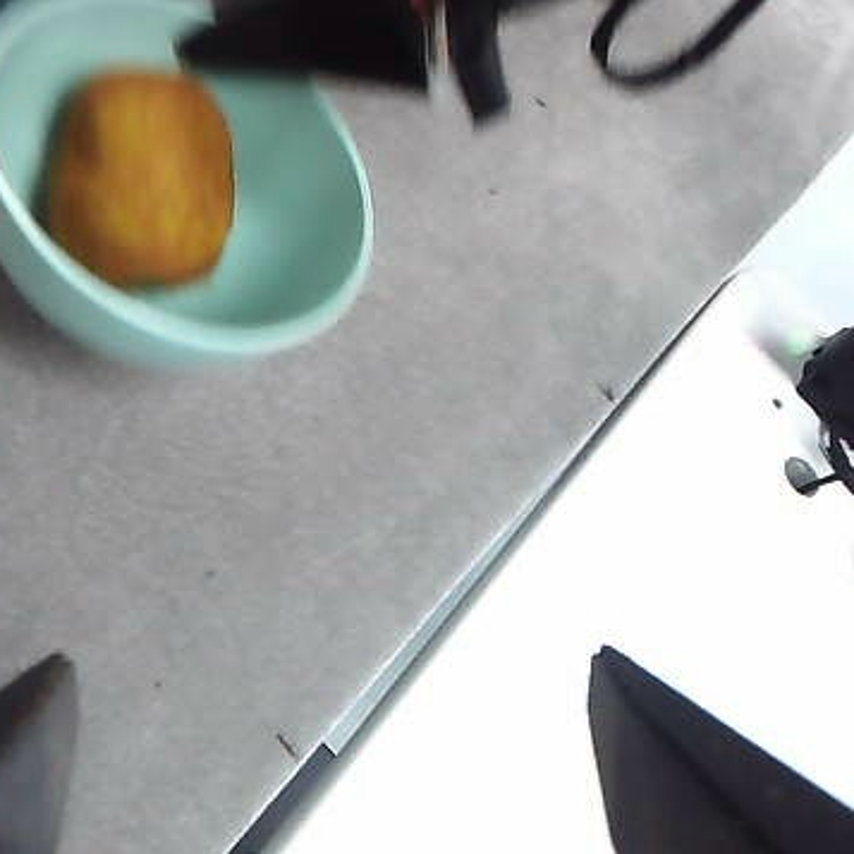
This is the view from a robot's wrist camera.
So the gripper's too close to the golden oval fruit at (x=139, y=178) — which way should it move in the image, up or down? Down.
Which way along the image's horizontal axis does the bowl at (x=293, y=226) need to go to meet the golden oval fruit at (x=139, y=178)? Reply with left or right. Left.
